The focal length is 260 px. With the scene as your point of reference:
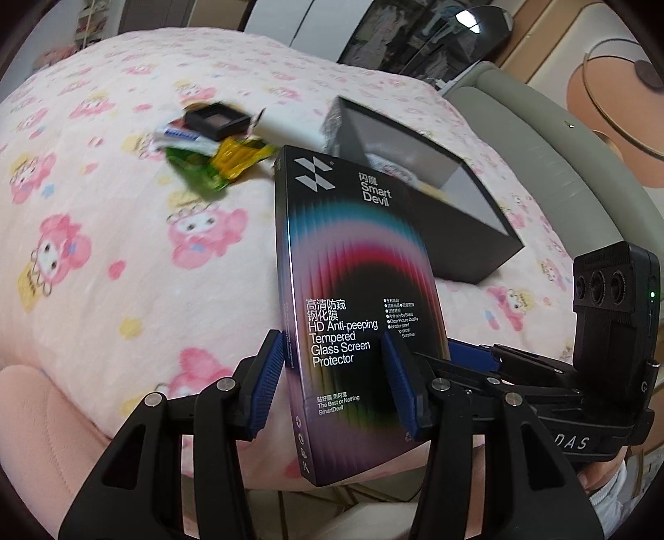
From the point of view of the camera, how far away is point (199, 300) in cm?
18.2

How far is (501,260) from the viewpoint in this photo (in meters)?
0.340

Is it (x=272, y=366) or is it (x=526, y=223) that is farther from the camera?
(x=526, y=223)

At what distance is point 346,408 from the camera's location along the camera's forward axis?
0.101 m

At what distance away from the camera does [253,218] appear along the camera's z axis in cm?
25.0

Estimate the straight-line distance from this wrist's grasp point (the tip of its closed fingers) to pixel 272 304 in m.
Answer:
0.092

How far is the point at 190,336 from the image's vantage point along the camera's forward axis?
6.49 inches

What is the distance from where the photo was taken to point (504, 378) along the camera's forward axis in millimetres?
137

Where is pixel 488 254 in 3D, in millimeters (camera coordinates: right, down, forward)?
(229, -23, 320)

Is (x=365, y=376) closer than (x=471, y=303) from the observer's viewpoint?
Yes

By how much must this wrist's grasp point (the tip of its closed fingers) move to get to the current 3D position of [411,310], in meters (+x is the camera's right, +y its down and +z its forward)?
(0.047, -0.012, 0.010)

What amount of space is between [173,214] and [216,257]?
0.069 m

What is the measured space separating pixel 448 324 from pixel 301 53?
1272mm

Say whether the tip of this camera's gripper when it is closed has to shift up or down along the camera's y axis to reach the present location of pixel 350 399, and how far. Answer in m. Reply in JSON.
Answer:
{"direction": "down", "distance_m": 0.023}

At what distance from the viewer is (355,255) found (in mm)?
135

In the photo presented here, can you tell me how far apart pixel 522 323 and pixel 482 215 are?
0.208 m

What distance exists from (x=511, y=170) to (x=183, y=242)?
1069 mm

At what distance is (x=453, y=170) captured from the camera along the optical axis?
469 millimetres

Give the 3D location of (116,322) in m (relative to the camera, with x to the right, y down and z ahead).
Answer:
(-0.163, 0.039, 0.140)

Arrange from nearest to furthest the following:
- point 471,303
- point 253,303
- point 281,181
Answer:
point 281,181 < point 253,303 < point 471,303

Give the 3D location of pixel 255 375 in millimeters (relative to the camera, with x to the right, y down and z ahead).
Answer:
(-27, 38, 84)

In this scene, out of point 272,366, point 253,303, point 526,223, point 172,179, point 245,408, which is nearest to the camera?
point 245,408

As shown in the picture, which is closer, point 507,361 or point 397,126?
point 507,361

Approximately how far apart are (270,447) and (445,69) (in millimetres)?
2671

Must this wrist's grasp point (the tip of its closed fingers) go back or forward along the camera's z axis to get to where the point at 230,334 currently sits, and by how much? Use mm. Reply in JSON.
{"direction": "forward", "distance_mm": 50}

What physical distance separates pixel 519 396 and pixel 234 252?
22.6 centimetres

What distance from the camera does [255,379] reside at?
8.2cm
